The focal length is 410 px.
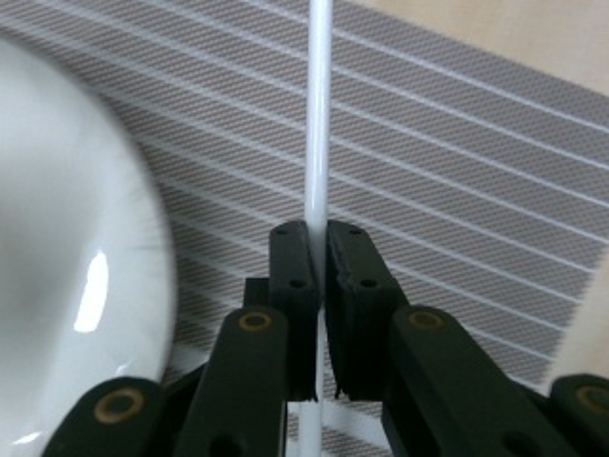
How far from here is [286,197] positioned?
16.8 centimetres

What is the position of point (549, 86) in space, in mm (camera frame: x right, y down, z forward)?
(93, -54, 161)

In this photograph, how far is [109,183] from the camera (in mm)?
158

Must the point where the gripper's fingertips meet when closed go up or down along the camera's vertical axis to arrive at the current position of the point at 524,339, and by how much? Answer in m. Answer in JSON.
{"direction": "down", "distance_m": 0.038}

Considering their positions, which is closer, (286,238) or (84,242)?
(286,238)

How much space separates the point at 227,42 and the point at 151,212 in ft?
0.240

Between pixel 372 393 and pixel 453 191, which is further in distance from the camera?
pixel 453 191

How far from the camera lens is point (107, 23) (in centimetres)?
16.2

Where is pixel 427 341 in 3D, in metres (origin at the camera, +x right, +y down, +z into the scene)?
(0.019, 0.018, 0.065)

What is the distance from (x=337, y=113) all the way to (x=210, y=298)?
0.302ft

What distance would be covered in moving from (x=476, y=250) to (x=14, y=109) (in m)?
0.193

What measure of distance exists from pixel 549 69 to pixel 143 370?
0.195 m

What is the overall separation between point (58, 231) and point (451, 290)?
6.42 inches

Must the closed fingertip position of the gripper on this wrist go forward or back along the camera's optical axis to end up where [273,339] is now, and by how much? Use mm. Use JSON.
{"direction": "back", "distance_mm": 49}

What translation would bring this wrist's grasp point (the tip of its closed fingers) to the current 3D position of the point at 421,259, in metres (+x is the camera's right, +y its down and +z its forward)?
(0.043, 0.005, 0.056)

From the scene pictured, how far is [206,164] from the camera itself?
0.167 metres

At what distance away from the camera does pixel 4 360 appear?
0.563 ft

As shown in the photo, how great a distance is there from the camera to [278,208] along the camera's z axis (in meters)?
0.168

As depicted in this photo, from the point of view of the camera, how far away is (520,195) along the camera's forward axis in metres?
0.166

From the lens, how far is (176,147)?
16.7cm

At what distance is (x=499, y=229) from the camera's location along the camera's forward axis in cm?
16.8

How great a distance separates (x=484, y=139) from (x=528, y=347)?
3.40 inches

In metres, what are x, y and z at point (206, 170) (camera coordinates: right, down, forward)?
(-0.040, -0.024, 0.167)

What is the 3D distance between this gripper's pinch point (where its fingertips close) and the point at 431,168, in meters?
0.076

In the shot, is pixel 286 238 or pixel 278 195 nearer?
pixel 286 238
